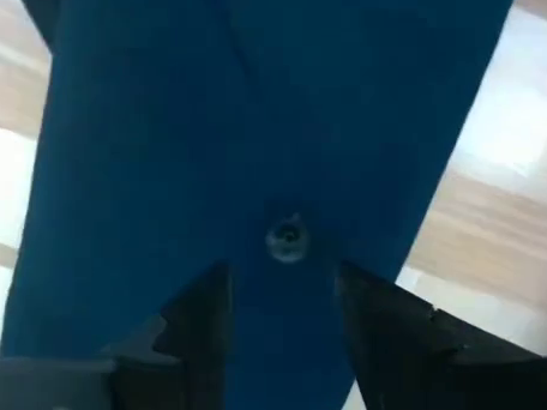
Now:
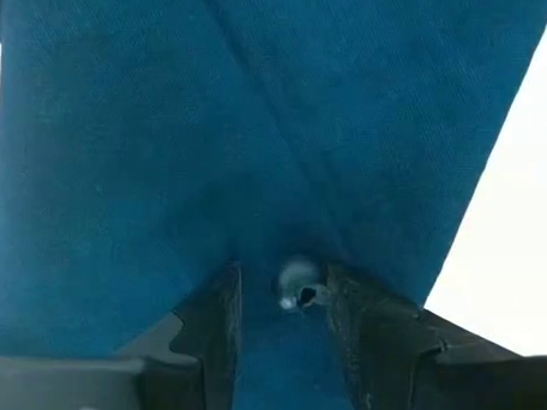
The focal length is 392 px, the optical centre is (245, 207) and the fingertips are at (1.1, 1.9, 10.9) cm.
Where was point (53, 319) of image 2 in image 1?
[77, 297]
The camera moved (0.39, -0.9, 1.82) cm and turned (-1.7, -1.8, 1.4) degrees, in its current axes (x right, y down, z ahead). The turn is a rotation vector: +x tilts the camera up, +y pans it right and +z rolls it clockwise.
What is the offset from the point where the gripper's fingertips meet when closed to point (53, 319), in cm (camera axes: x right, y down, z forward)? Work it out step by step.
In image 1: (77, 297)
Lens distortion: small
Without the rotation = (77, 297) rotated by (1.7, 1.8, -1.4) degrees = (94, 288)
Disparity in x = 94 - 53 = 41 px
Pixels from centre = 94 - 245 = -151 px
Depth = (focal length * move right - pixels from centre * move ahead) / disparity = (392 * 0.39 - (-151) * 1.82) / 41 = (152.88 - (-274.82)) / 41 = 427.7 / 41 = 10.4 cm
Right of the camera = (x - centre x) * depth / focal length = (53 - 245) * 10.4 / 392 = -5.1 cm
Down from the camera = (y - centre y) * depth / focal length = (319 - 207) * 10.4 / 392 = 3.0 cm
Offset = (right, down, depth) - fingertips = (-5.1, 3.0, 10.4) - (1.1, 1.9, 10.9) = (-6.2, 1.1, -0.5) cm
Would the fingertips close on that exact spot? no
